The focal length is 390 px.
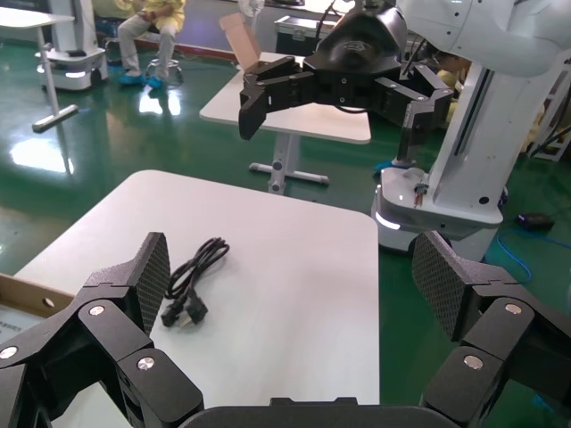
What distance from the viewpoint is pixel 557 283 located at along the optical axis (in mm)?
2212

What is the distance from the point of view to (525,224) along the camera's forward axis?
265.6cm

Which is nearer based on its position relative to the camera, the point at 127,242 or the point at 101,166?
the point at 127,242

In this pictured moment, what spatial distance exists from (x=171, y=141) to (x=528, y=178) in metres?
2.966

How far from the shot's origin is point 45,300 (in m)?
0.542

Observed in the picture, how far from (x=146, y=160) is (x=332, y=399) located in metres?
2.600

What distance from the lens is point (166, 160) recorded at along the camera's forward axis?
2797 millimetres

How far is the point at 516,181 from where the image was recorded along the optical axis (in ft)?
10.752

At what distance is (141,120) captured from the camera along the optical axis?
3.374 metres

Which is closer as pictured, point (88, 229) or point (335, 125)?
point (88, 229)

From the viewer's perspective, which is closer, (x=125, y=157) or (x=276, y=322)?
(x=276, y=322)

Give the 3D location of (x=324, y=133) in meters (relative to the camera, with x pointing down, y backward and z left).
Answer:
(-0.274, -1.331, -0.129)

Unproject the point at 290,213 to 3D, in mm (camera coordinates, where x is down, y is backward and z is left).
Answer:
(-1, -864, -9)

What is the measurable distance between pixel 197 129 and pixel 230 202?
8.632 ft

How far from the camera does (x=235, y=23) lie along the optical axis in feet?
5.660

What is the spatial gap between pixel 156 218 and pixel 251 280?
262 mm

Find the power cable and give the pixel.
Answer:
(193, 281)

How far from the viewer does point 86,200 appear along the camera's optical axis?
226.8cm
